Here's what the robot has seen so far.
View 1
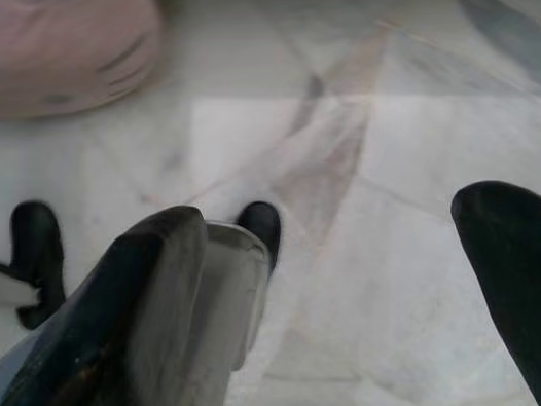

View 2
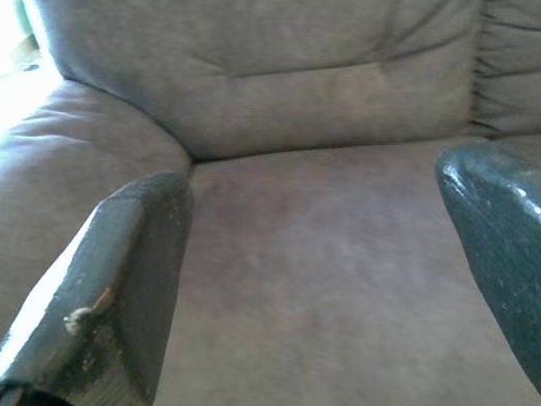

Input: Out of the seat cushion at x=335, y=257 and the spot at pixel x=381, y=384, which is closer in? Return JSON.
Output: {"estimate": "spot at pixel x=381, y=384"}
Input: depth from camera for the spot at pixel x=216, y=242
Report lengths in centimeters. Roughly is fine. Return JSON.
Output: {"estimate_cm": 50}
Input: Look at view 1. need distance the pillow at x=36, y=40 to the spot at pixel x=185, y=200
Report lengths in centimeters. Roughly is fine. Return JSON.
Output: {"estimate_cm": 30}
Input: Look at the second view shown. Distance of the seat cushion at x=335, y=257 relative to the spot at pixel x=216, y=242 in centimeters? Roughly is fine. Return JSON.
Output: {"estimate_cm": 15}
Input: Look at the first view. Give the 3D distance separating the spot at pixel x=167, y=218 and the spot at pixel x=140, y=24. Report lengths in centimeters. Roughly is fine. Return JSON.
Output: {"estimate_cm": 47}
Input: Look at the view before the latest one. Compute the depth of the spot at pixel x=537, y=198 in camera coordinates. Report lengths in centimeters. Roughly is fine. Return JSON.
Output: {"estimate_cm": 8}
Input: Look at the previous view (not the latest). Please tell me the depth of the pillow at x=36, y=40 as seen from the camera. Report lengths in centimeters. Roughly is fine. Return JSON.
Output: {"estimate_cm": 39}
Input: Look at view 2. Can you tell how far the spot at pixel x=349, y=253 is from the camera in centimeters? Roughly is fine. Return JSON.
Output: {"estimate_cm": 45}
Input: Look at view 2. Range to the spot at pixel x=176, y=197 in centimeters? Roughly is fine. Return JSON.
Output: {"estimate_cm": 9}
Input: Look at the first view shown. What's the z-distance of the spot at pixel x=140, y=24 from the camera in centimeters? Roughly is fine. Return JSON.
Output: {"estimate_cm": 48}
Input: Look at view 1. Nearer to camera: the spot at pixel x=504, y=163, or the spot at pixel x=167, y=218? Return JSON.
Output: {"estimate": "spot at pixel x=167, y=218"}
